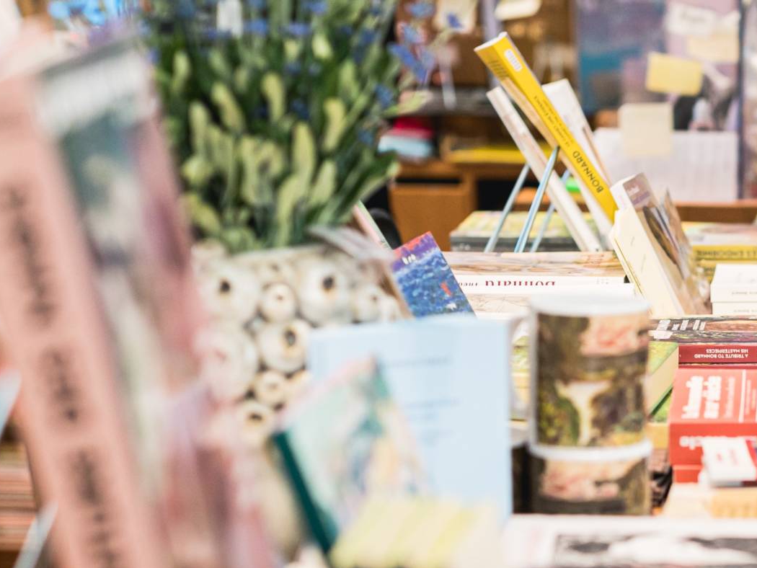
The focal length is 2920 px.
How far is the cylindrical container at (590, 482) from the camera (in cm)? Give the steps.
Endpoints: (530, 478), (649, 479)
Actual size ≈ 7.4 cm
Size in pixels = √((649 − 530)² + (479 − 478)²) = 119 px
Depth = focal length × actual size / size in pixels = 2920 × 7.4 / 119 = 181.6 cm
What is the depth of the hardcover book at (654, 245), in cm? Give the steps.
Endpoints: (622, 179), (682, 315)
Actual size ≈ 12.3 cm
Size in pixels = √((682 − 622)² + (315 − 179)²) = 149 px
Depth = focal length × actual size / size in pixels = 2920 × 12.3 / 149 = 241.0 cm
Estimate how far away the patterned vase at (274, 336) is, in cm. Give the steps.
Endpoints: (205, 315), (408, 315)
Actual size ≈ 12.1 cm
Size in pixels = 408 − 205 = 203 px
Depth = focal length × actual size / size in pixels = 2920 × 12.1 / 203 = 174.0 cm
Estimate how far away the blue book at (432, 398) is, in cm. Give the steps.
Endpoints: (310, 378), (510, 378)
Actual size ≈ 11.9 cm
Size in pixels = 510 − 310 = 200 px
Depth = focal length × actual size / size in pixels = 2920 × 11.9 / 200 = 173.7 cm
